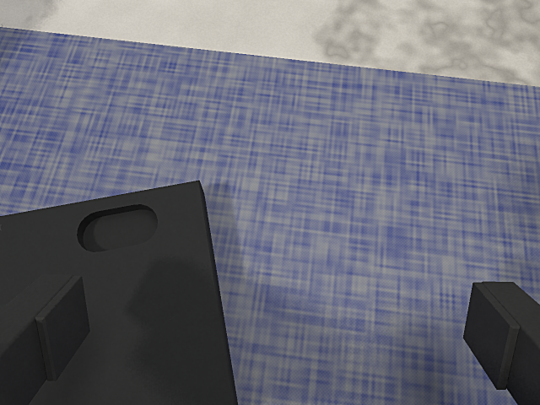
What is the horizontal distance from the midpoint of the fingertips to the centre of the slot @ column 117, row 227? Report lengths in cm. 6.5cm
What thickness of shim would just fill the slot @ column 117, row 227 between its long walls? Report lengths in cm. 1.6cm
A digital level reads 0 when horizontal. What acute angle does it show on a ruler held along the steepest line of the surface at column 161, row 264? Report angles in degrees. 0°
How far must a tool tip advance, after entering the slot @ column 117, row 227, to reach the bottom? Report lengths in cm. 0.6cm
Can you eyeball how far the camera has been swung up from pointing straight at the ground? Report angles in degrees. 22°
